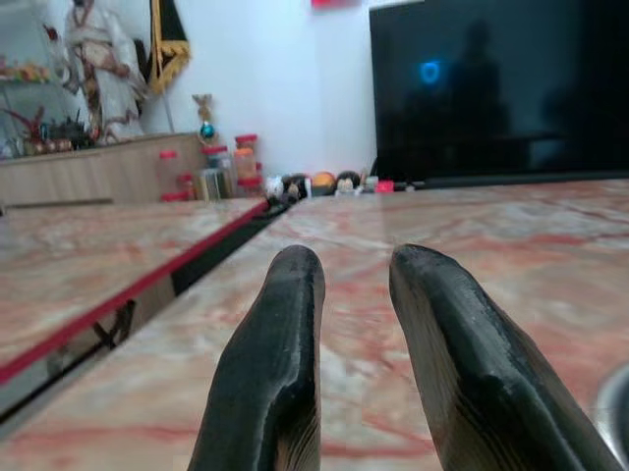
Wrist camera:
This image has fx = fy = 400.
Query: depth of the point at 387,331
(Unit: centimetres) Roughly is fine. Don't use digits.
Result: Thirty-seven centimetres.
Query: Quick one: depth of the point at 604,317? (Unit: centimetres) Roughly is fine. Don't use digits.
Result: Thirty-four centimetres.
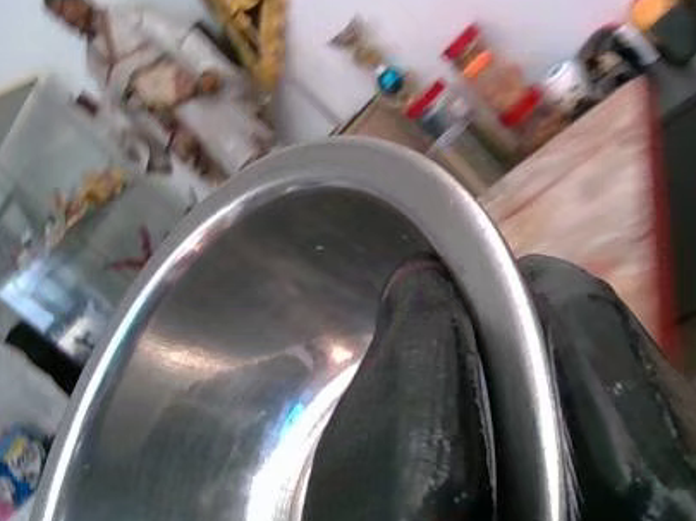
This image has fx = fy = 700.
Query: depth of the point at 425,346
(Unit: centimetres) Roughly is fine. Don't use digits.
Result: Seven centimetres.
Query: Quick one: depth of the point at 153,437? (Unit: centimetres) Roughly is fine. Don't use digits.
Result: Sixteen centimetres.
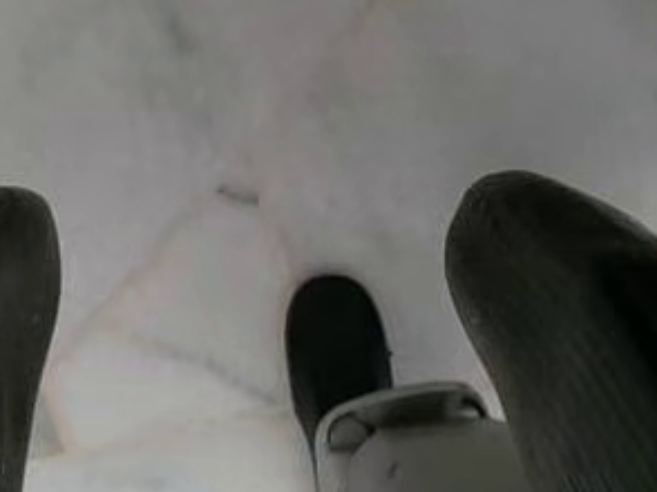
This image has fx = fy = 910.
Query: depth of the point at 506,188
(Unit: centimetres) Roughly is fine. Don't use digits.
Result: Ten centimetres.
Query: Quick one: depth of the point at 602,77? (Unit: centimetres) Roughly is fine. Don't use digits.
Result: Sixty-nine centimetres.
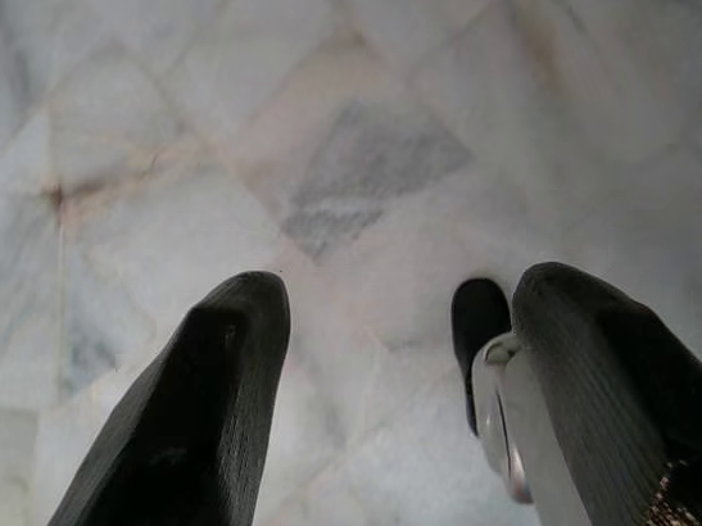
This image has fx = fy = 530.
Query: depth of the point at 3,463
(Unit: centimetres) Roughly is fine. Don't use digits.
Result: Seventy-nine centimetres.
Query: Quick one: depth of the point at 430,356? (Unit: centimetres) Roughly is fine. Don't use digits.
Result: Sixty-seven centimetres.
